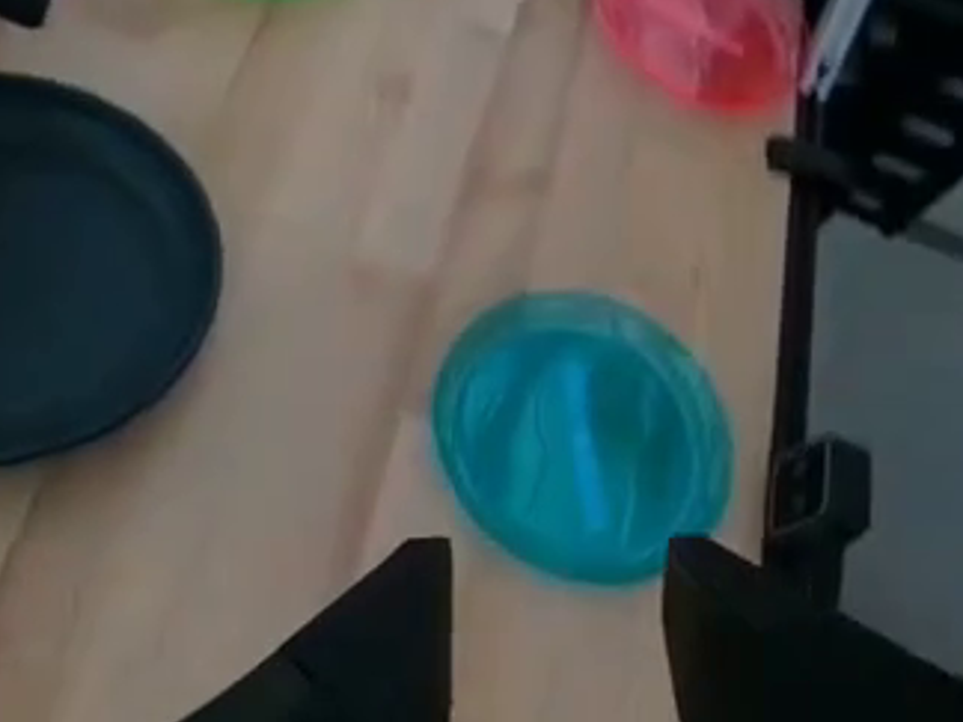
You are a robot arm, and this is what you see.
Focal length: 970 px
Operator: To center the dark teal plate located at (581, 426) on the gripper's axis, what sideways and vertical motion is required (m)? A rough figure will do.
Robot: 0.04 to the right; 0.12 down
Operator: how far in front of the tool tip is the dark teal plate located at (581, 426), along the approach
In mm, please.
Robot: 364
